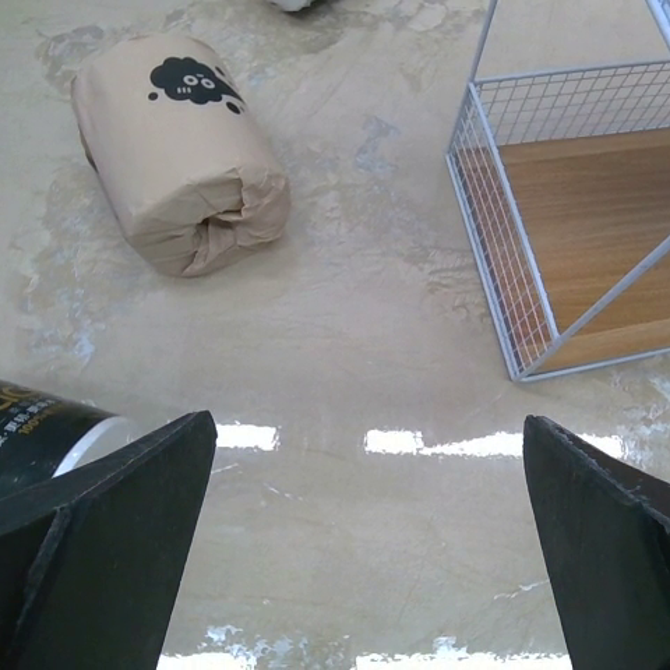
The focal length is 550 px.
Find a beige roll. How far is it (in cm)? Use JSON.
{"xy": [194, 180], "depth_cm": 30.5}
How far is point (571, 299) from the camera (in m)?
0.40
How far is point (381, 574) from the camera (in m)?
0.34
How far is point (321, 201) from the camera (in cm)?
42.0
